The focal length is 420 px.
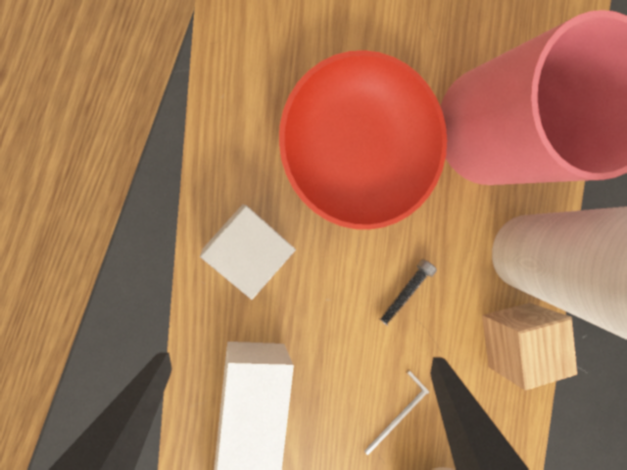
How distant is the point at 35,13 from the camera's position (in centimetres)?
80.5

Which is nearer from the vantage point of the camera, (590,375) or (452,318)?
(452,318)

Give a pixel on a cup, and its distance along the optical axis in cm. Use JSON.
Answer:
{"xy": [569, 262], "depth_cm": 21.6}

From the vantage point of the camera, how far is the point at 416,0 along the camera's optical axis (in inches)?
10.32

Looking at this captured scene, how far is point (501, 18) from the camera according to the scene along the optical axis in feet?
0.90

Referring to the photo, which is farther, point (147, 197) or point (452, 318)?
point (452, 318)

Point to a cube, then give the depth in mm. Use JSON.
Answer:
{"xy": [247, 252], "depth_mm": 218}

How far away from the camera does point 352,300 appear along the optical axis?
0.27m

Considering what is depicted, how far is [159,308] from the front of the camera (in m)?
0.24

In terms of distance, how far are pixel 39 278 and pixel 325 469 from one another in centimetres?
80.4

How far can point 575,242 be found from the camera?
216 mm

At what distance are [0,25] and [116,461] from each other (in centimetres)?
100.8

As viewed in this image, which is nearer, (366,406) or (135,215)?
(135,215)

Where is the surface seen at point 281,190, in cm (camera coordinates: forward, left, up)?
(25.4, 1.9, 2.7)

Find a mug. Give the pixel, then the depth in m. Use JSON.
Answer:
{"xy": [567, 108], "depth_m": 0.261}

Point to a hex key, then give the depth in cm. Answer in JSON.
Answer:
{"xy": [402, 413], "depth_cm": 28.3}

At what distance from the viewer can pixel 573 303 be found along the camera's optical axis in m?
0.22

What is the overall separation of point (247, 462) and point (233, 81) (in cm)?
21.5

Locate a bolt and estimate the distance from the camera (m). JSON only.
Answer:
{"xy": [409, 290], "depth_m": 0.269}

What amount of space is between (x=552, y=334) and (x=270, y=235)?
0.19 meters

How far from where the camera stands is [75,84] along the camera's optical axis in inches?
32.69

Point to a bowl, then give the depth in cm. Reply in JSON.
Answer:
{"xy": [362, 140], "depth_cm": 25.8}

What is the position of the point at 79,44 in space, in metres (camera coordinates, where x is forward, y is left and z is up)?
(0.826, 0.462, 0.377)
